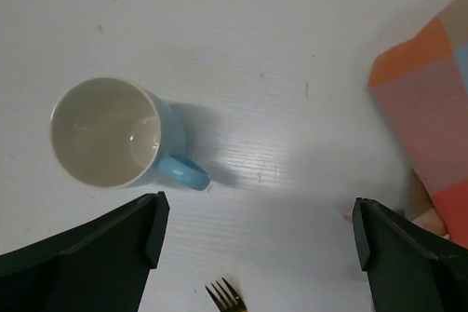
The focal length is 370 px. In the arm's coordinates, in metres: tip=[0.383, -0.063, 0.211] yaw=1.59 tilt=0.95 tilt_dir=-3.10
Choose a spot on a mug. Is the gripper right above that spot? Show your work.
Mug: pixel (116, 135)
Where the gripper would land: (273, 195)
Error right in the image ≈ -0.139 m
Error up in the image ≈ 0.053 m
Image right, in the arm's axes = (cos(yaw), sin(yaw)) = (cos(1.59), sin(1.59)) = (-0.019, 1.000)
Image up, in the arm's axes = (-sin(yaw), cos(yaw)) = (-1.000, -0.019)
Move = error right × image right + error up × image up = -0.139 × (-0.019, 1.000) + 0.053 × (-1.000, -0.019) = (-0.050, -0.140) m
New position = tip + move = (0.383, -0.063) + (-0.050, -0.140) = (0.333, -0.203) m
Distance to move = √((-0.050)² + (-0.140)²) = 0.149 m
Lined up (within 0.02 m)? 0.149 ≥ 0.02, so no
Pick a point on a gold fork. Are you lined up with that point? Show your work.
Gold fork: pixel (232, 307)
Where the gripper would land: (273, 195)
Error right in the image ≈ -0.038 m
Error up in the image ≈ -0.105 m
Image right, in the arm's axes = (cos(yaw), sin(yaw)) = (cos(1.59), sin(1.59)) = (-0.019, 1.000)
Image up, in the arm's axes = (-sin(yaw), cos(yaw)) = (-1.000, -0.019)
Move = error right × image right + error up × image up = -0.038 × (-0.019, 1.000) + (-0.105) × (-1.000, -0.019) = (0.106, -0.036) m
New position = tip + move = (0.383, -0.063) + (0.106, -0.036) = (0.489, -0.099) m
Distance to move = √(0.106² + (-0.036)²) = 0.112 m
Lined up (within 0.02 m)? 0.112 ≥ 0.02, so no
